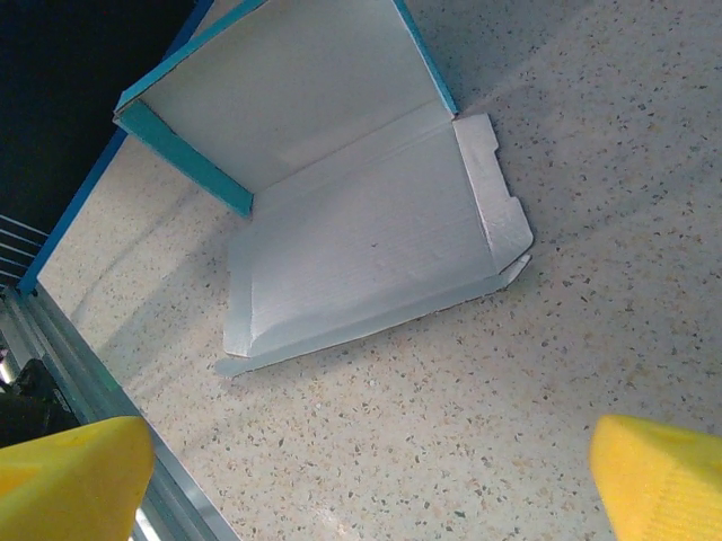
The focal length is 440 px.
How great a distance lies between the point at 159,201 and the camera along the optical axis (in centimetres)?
49.6

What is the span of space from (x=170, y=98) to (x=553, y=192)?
25.8 centimetres

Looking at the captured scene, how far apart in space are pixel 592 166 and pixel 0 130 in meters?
0.71

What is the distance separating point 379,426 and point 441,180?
16.6 cm

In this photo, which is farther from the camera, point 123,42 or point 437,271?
point 123,42

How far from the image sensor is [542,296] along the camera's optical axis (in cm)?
23.9

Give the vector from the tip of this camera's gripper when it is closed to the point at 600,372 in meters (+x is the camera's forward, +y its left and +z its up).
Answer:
(0.118, -0.113, -0.012)

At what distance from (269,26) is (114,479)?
0.868ft

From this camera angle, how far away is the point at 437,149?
316 mm

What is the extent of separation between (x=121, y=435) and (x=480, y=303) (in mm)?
208

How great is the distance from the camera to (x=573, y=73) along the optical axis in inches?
11.09

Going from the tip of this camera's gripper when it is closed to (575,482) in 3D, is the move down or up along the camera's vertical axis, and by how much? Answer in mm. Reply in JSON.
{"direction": "down", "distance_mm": 60}

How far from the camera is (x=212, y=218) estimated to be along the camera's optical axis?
429 mm

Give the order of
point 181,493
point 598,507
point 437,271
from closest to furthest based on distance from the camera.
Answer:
point 598,507, point 437,271, point 181,493

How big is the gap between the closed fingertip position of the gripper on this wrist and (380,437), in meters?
0.17

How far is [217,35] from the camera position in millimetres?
258

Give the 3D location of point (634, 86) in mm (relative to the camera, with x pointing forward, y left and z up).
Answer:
(257, -160, 111)

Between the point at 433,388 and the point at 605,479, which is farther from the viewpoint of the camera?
the point at 433,388

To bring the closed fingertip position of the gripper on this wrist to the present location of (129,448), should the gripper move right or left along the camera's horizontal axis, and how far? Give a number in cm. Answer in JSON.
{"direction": "left", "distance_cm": 4.7}

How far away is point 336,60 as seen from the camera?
29.3 cm

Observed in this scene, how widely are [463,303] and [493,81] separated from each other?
0.17m

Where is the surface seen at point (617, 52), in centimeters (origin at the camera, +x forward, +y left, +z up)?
(27.1, -15.8, 13.8)

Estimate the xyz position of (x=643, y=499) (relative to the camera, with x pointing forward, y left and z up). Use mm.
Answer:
(77, -49, -39)

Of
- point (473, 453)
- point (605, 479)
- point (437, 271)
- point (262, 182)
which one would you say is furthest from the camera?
point (262, 182)

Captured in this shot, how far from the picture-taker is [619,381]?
0.674ft

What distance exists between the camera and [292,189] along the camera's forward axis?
38.3 centimetres

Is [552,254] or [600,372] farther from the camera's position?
[552,254]
